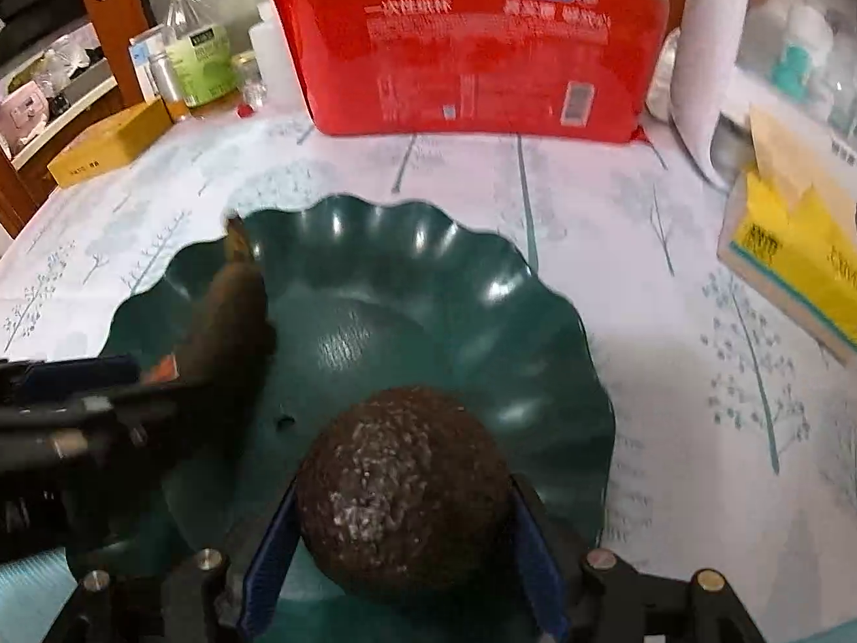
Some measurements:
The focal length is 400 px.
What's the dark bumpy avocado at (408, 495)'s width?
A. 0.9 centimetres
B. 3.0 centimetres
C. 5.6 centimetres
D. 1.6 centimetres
C. 5.6 centimetres
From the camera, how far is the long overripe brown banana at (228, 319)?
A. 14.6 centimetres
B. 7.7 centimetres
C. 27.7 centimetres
A. 14.6 centimetres
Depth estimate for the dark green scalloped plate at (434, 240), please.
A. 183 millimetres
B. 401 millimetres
A. 183 millimetres
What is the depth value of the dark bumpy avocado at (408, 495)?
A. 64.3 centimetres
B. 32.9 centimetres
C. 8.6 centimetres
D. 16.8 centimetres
C. 8.6 centimetres
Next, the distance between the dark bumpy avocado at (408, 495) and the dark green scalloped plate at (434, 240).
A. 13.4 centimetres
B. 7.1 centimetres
A. 13.4 centimetres
